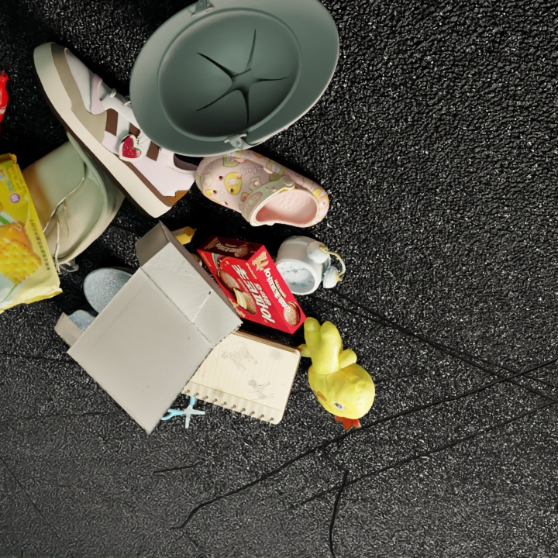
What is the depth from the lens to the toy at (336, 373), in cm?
120.5
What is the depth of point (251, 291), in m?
1.105
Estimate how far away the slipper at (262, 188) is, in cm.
100.5
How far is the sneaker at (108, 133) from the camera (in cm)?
100.1
